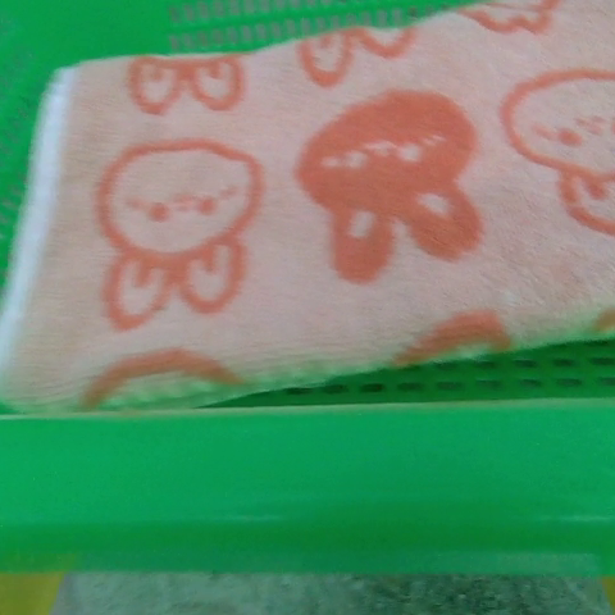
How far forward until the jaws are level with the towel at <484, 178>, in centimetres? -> 5.5 cm
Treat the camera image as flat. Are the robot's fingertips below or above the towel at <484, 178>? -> Below
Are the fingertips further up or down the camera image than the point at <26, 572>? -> Up
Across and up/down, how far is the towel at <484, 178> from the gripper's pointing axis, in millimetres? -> Right 38 mm, up 48 mm
